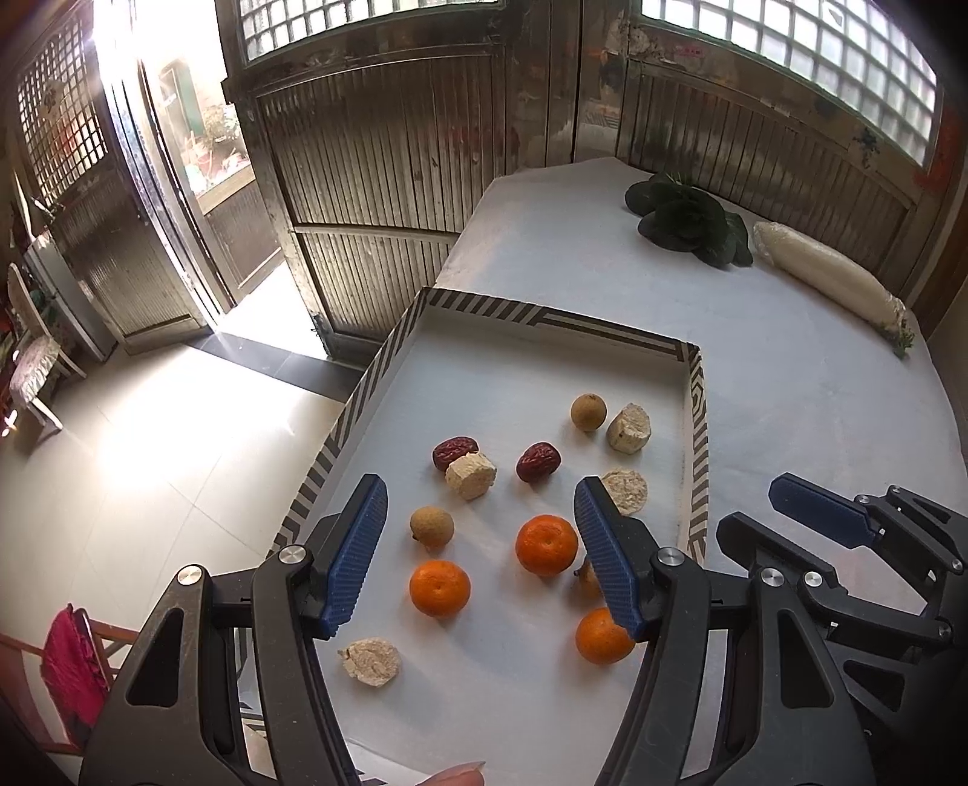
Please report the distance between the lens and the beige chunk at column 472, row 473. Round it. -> The camera is separated from the beige chunk at column 472, row 473 by 21 centimeters.
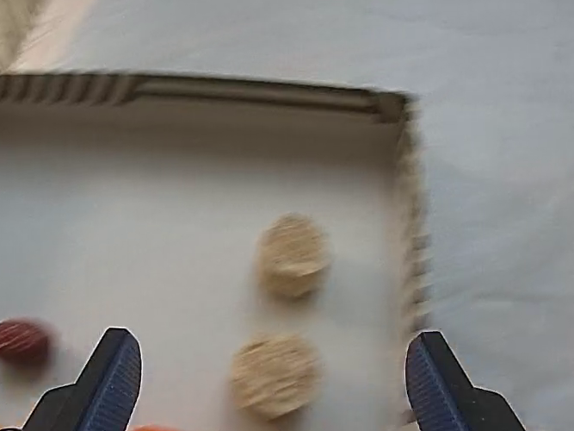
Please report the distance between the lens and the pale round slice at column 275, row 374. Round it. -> The camera is separated from the pale round slice at column 275, row 374 by 18 centimeters.
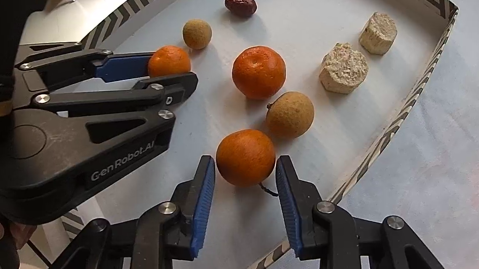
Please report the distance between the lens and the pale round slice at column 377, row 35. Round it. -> The camera is separated from the pale round slice at column 377, row 35 by 14 centimeters.
